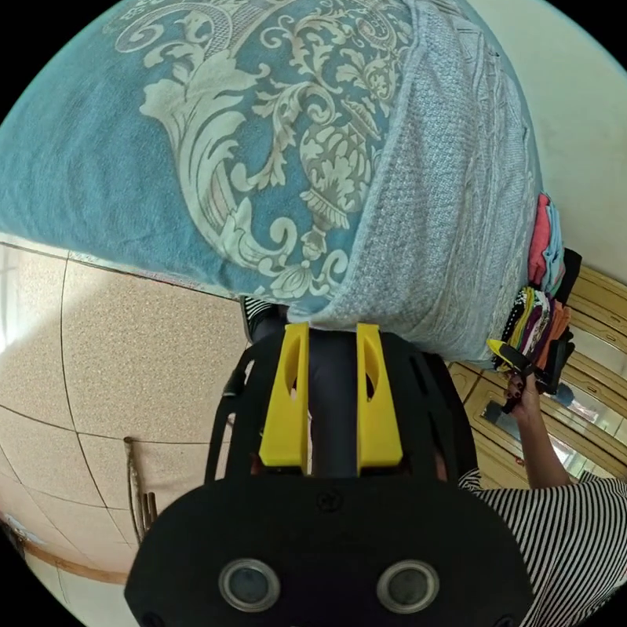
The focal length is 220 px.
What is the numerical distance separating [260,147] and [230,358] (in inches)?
42.83

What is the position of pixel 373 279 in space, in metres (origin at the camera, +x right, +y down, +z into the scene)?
(0.070, -0.040, 0.249)

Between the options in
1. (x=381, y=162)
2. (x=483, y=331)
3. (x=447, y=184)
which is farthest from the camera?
(x=483, y=331)

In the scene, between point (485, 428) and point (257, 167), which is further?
point (485, 428)

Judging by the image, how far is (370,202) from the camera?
224 millimetres

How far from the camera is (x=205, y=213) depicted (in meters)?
0.160

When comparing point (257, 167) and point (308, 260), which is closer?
point (257, 167)

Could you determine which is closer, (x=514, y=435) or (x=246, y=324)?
(x=246, y=324)

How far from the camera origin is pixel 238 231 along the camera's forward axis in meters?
0.180

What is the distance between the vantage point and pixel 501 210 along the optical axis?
46.3 centimetres

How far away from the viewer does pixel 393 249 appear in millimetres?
250

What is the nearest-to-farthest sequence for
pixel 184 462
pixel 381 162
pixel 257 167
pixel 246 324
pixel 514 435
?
pixel 257 167, pixel 381 162, pixel 246 324, pixel 184 462, pixel 514 435

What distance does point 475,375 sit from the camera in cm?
204.7

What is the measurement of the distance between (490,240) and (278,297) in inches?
22.75

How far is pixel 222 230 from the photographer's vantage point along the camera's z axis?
174mm

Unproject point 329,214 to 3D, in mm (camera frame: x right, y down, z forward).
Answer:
(15, -101, 214)

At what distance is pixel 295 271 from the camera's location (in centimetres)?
22.3

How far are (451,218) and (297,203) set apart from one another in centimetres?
26.9

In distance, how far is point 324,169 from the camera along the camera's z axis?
7.74 inches

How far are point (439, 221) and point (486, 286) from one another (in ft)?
1.234

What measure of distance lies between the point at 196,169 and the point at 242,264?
0.314ft

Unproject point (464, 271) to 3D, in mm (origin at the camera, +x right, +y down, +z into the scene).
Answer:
(314, -94, 392)

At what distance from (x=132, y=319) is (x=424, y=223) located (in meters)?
1.089
